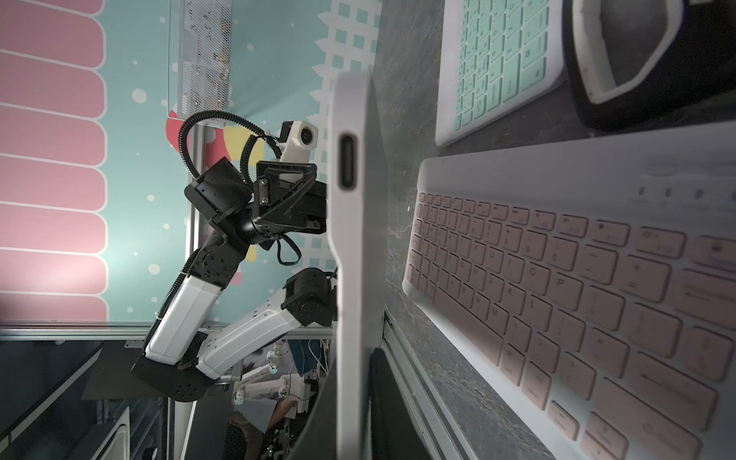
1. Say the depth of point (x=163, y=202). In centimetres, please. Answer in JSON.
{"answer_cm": 67.0}
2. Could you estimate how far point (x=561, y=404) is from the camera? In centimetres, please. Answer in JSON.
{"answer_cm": 13.7}
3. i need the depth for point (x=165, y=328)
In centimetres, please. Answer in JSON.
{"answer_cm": 40.3}
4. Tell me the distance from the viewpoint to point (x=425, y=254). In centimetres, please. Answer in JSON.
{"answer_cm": 28.8}
